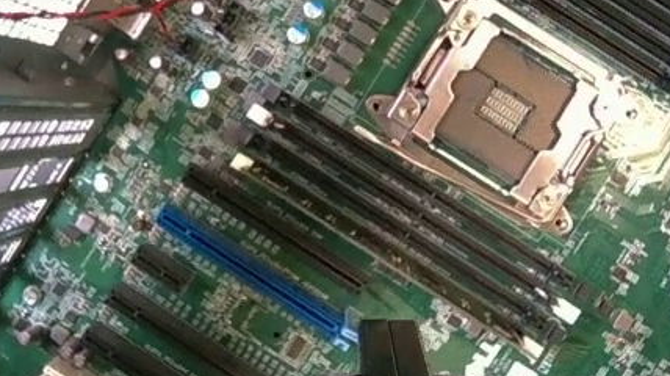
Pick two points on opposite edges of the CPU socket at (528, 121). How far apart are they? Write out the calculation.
Actual size: about 8.3 cm
Endpoints: (420, 63), (592, 156)
Apparent size = sqrt((592 - 420)^2 + (156 - 63)^2) = 196 px
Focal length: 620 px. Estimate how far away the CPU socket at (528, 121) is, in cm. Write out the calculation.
Distance from the camera = focal length * actual size / apparent size = 620 * 8.3 / 196 = 26.3 cm
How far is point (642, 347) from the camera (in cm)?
26.2
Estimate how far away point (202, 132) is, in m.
0.270
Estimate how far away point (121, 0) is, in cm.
25.5
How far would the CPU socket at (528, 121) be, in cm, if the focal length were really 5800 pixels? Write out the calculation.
Distance from the camera = focal length * actual size / apparent size = 5800 * 8.3 / 196 = 245.6 cm
